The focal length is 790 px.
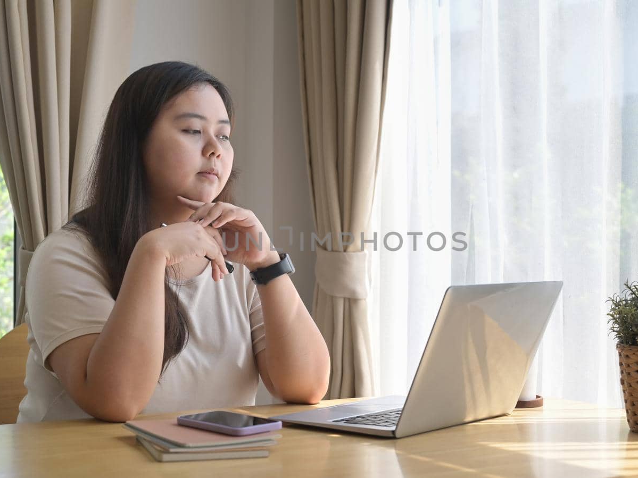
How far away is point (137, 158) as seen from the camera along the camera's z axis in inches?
64.9

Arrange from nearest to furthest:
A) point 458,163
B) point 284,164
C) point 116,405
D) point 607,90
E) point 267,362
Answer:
1. point 116,405
2. point 267,362
3. point 607,90
4. point 458,163
5. point 284,164

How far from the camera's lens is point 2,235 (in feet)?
9.49

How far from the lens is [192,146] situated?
1608mm

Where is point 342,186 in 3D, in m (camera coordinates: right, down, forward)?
(0.08, -0.18, 2.74)

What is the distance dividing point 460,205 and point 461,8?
0.59 meters

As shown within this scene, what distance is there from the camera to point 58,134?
264 centimetres

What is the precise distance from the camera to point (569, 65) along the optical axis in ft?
6.55

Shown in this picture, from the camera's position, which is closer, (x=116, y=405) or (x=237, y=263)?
(x=116, y=405)

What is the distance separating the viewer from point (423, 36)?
2.51 metres

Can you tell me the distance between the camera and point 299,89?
306 cm

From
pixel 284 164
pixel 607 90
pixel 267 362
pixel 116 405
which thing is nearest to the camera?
pixel 116 405

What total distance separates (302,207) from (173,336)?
1662 millimetres

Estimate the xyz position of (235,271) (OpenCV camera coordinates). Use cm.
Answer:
(-18, 7, 173)

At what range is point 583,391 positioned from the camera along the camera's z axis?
6.38 ft

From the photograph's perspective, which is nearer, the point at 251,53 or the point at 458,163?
the point at 458,163

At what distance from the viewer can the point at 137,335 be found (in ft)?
4.31

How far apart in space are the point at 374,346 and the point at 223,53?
1354 millimetres

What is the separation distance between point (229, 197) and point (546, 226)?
822 millimetres

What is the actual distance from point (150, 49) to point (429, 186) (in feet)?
4.17

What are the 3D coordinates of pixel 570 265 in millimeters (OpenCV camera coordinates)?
(638, 67, 1975)

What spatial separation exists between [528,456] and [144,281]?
2.22 ft
